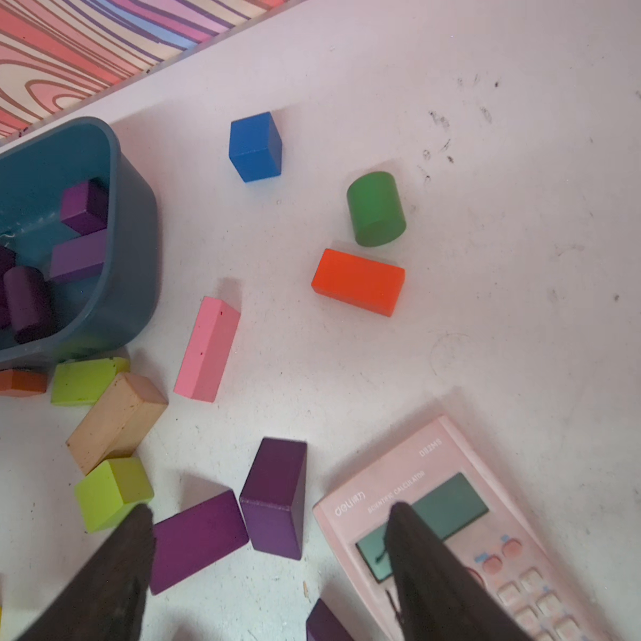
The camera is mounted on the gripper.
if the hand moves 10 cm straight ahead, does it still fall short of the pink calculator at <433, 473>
no
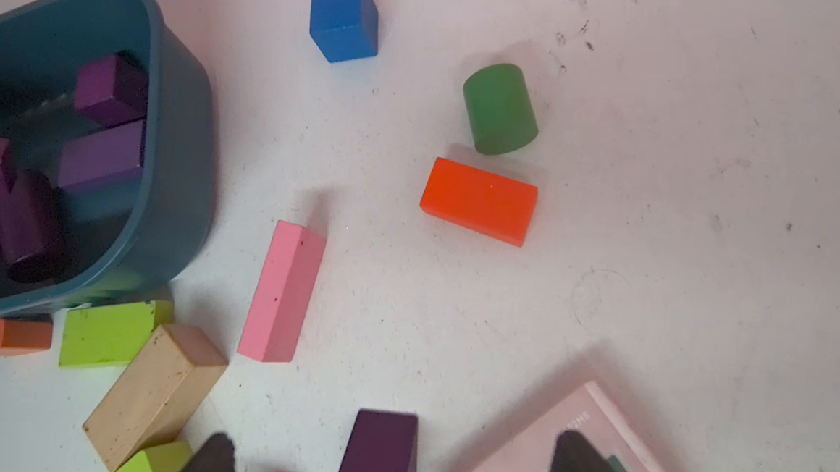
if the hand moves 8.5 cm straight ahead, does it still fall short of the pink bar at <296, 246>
yes
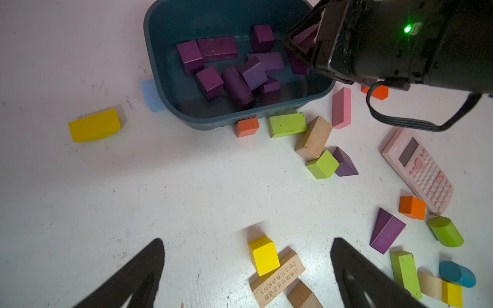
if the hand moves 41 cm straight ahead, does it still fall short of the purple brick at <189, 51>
no
